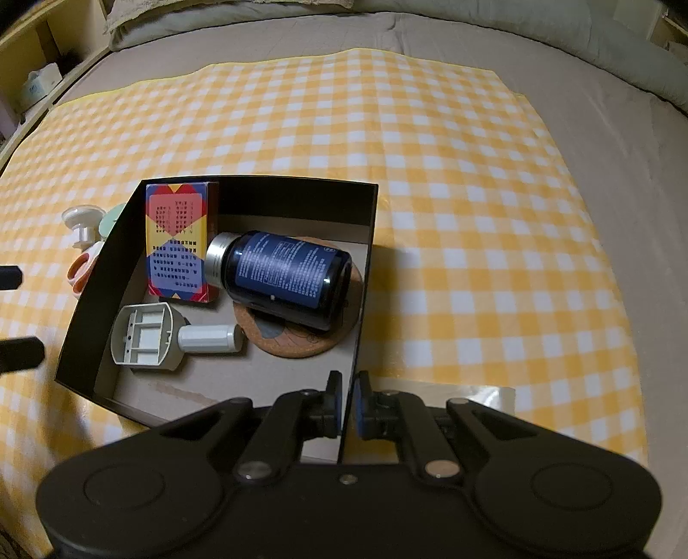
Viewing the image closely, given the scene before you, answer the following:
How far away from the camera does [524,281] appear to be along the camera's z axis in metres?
0.247

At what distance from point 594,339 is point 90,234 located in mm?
507

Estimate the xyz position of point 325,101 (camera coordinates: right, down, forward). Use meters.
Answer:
(-0.032, -0.253, 0.356)

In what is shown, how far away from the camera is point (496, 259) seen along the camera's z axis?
257 mm

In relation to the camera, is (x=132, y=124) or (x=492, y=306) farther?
(x=132, y=124)

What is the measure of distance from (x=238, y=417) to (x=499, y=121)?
45.7 cm

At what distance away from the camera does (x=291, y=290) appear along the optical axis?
18.1 centimetres

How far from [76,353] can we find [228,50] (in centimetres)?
63.4

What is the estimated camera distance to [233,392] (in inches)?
8.15

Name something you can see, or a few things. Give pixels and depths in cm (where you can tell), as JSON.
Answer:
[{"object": "dark blue bottle", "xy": [283, 275], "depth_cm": 18.1}, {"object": "cloth", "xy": [473, 171], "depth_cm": 30.4}, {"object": "cork coaster", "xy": [297, 339], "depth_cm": 21.6}, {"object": "black open box", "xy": [369, 224]}, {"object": "colourful card box", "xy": [176, 240], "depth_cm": 20.9}]

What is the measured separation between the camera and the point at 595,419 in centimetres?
19.3

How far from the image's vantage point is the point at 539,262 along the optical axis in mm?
256

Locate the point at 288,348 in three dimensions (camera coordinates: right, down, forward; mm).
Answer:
(-42, 34, 214)

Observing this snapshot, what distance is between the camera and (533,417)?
19.9cm

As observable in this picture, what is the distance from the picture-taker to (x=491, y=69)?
43.7cm

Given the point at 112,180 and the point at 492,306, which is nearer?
the point at 492,306

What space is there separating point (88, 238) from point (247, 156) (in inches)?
7.85
